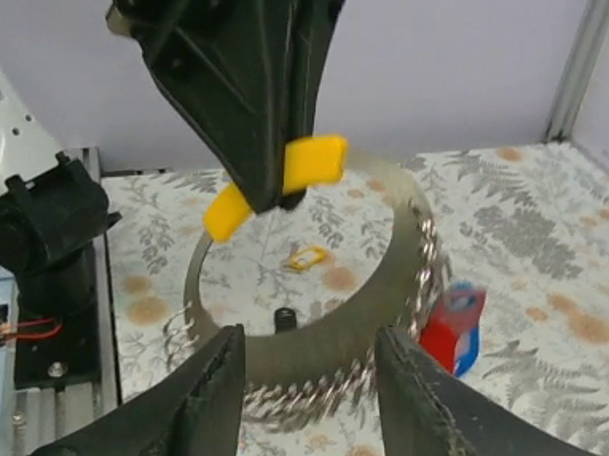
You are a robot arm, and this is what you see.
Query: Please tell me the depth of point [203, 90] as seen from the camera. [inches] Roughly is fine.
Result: 10 in.
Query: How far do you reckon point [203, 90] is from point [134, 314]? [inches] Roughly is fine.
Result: 16 in.
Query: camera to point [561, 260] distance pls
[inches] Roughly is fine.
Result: 29 in.
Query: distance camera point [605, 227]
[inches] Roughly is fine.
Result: 31 in.
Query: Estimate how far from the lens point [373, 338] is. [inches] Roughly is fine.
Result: 8 in.
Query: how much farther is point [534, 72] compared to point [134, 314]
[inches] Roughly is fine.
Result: 15 in.
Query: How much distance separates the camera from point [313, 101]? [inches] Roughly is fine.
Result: 10 in.
